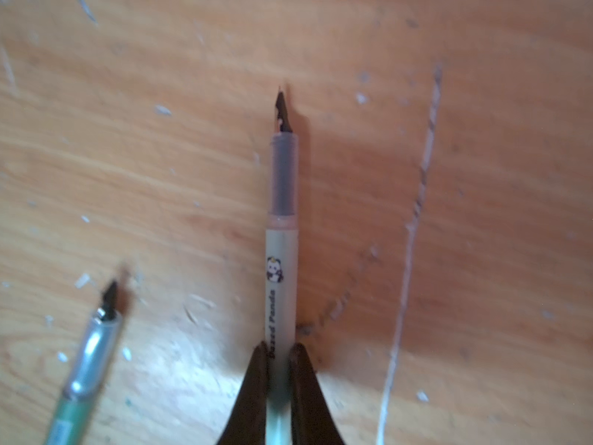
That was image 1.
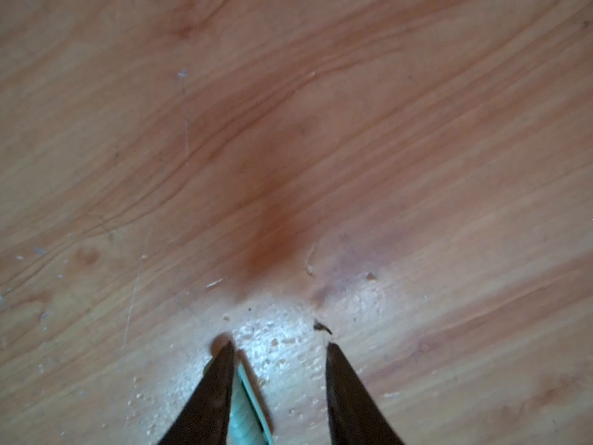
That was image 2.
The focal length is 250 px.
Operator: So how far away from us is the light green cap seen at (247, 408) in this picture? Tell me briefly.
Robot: Close to 4.8 in.
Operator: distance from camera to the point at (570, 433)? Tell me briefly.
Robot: Approximately 5.7 in.
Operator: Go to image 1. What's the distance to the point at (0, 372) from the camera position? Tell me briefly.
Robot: About 3.8 in.
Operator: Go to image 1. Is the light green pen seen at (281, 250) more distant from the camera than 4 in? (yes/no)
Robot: no
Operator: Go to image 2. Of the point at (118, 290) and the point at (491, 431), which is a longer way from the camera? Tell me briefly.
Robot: I think the point at (491, 431).
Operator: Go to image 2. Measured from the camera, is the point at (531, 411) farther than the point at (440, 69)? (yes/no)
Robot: yes
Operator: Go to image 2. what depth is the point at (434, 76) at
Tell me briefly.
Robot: Looks like 3.9 in.
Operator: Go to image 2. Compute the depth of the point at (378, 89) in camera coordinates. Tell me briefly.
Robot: Somewhere near 3.9 in.
